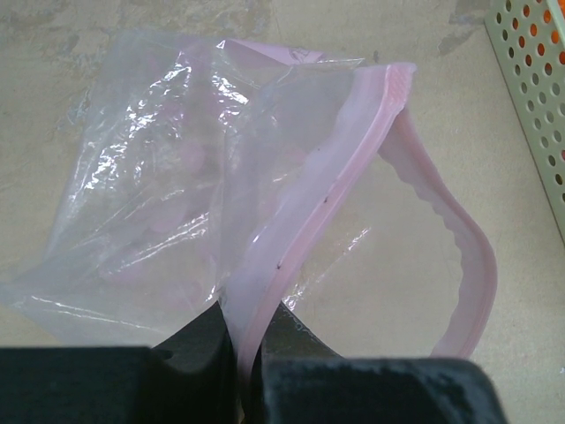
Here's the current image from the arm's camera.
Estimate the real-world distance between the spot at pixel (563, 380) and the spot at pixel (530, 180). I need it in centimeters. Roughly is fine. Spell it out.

Sixteen centimetres.

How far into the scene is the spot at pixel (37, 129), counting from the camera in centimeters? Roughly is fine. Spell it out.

Thirty-three centimetres.

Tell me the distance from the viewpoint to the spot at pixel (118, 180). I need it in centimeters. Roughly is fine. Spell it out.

Thirty-three centimetres.

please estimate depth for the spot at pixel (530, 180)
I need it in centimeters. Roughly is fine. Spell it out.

Thirty-one centimetres.

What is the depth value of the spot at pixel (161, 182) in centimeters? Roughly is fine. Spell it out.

Thirty-two centimetres.

